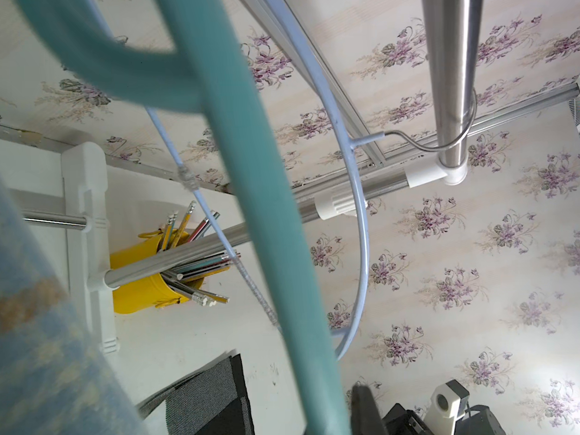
pixel (190, 378) distance from lens (millimetres) ... 592
Euclidean distance pixel (447, 155) to pixel (505, 260) (millimetres) ... 775
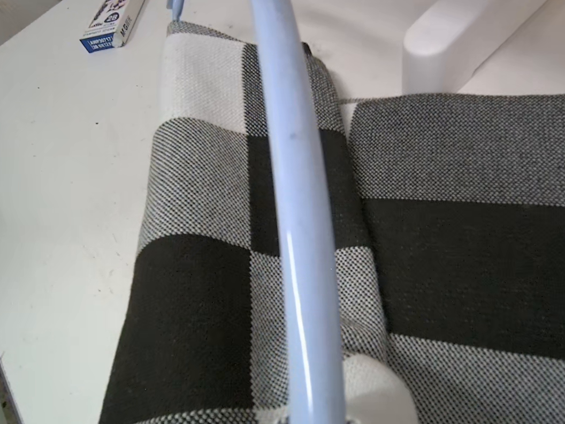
pixel (390, 360) distance from lens (millimetres) ... 166
Euclidean distance pixel (390, 360) to pixel (144, 420) (millimetres) ... 109
